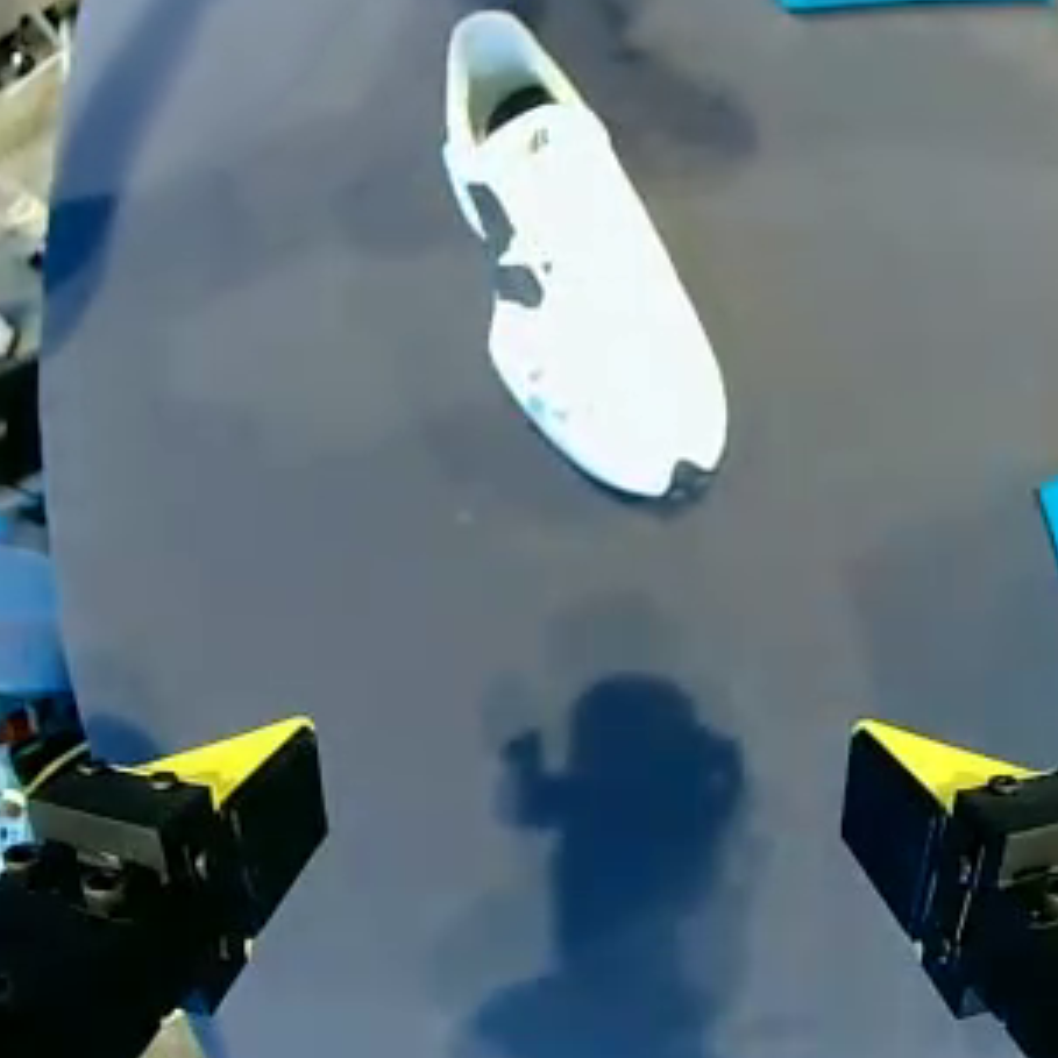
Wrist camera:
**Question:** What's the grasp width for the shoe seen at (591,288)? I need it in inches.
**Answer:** Somewhere near 3.6 inches.

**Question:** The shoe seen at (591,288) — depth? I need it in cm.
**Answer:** 35.7 centimeters from the camera.

